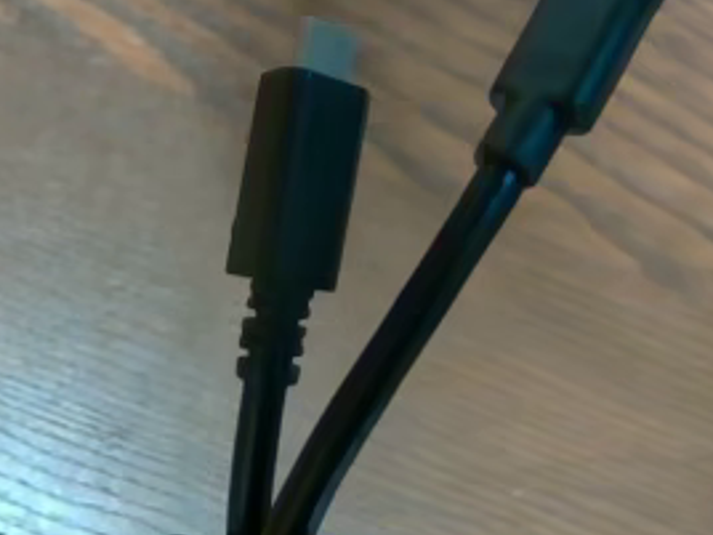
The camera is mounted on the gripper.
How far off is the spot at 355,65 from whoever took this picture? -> Around 0.282 m.
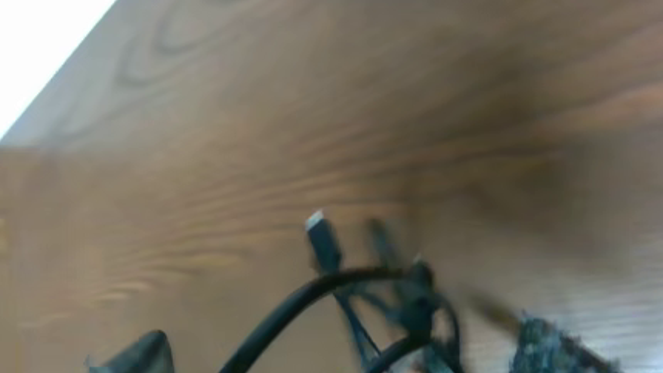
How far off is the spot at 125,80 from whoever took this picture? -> Around 0.586 m.
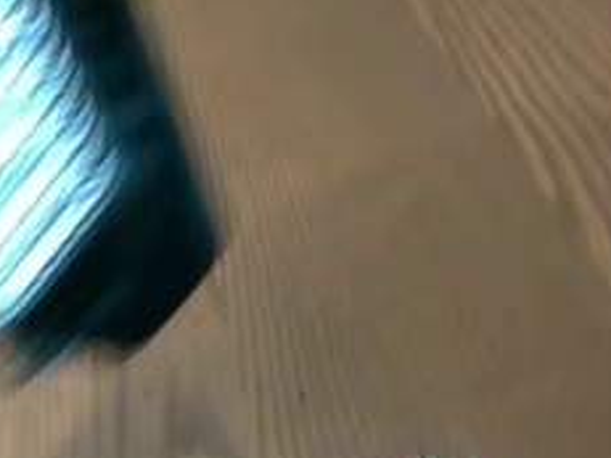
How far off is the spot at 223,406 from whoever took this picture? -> Around 0.451 m.
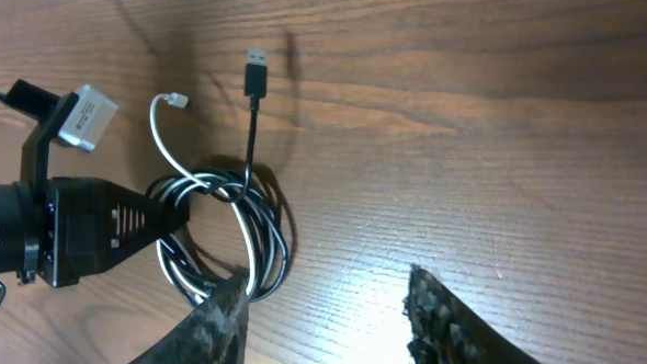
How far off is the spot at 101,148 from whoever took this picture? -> Around 0.367 m.
